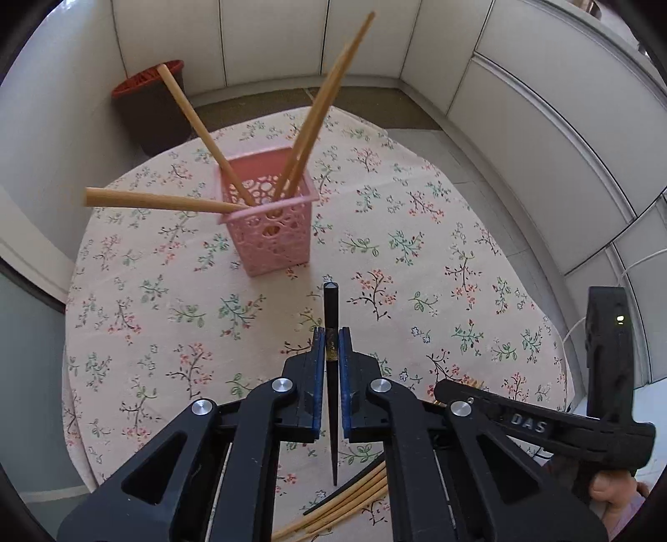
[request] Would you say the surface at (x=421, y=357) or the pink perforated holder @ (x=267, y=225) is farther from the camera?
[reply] The surface at (x=421, y=357), I'd say.
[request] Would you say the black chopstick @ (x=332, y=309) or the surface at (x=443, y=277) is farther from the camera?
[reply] The surface at (x=443, y=277), I'd say.
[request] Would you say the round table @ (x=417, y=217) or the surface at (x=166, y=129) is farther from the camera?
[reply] The surface at (x=166, y=129), I'd say.
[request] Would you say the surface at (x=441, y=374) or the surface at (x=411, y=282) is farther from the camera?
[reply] The surface at (x=411, y=282), I'd say.
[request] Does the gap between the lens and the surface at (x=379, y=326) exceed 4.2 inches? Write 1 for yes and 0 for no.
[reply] 1
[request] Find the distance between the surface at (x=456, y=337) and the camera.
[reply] Roughly 10.0 inches from the viewpoint.
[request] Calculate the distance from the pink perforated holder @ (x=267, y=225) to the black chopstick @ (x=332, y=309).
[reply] It comes to 4.4 inches.
